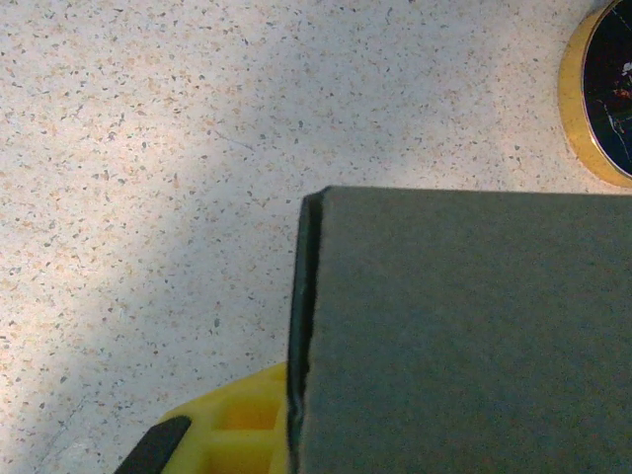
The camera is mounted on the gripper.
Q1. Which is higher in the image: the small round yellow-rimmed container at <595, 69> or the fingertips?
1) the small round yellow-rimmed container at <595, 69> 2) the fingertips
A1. 1)

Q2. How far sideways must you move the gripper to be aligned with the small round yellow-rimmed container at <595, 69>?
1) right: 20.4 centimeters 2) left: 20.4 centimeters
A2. 1)

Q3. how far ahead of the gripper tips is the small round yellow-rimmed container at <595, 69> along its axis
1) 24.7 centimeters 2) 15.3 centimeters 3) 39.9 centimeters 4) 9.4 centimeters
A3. 1)

